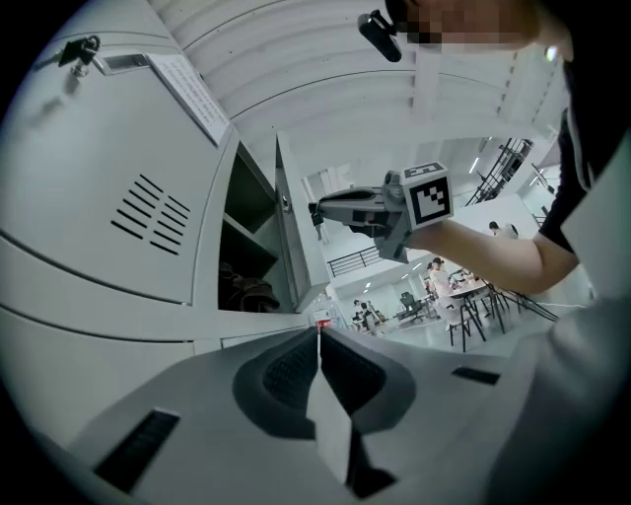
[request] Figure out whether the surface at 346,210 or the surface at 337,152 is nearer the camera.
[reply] the surface at 346,210
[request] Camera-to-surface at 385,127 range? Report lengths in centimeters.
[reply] 116.3 centimetres
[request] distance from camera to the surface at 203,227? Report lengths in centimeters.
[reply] 14.9 centimetres
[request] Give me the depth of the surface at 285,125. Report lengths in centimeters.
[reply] 110.2 centimetres
